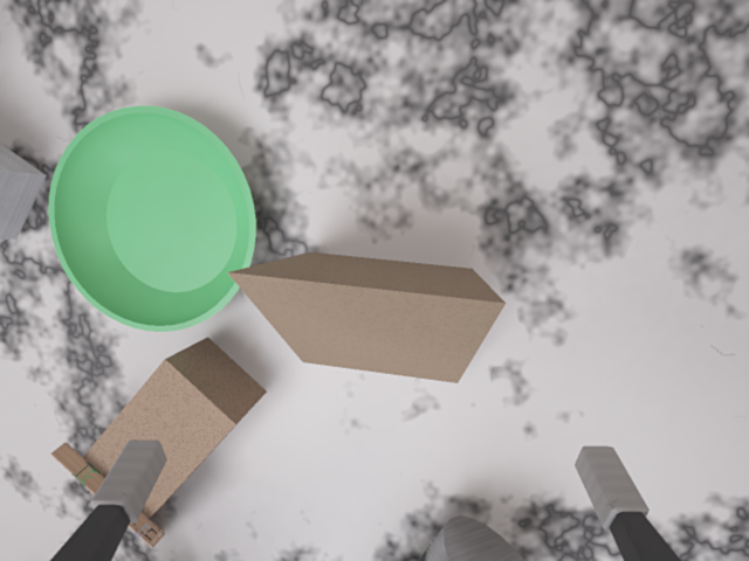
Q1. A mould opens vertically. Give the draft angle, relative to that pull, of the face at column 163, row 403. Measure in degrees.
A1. 90

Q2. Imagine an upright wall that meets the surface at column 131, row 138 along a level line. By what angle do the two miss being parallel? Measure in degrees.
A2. 45

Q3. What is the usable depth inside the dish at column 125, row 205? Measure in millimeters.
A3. 19

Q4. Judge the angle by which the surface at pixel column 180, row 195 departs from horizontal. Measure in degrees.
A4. 0

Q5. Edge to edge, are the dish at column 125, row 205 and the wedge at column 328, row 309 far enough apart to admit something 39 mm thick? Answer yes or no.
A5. No.

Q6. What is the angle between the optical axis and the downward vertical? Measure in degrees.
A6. 11

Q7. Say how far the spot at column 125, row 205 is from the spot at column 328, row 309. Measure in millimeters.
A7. 171

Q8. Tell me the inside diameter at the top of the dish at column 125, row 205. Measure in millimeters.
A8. 118

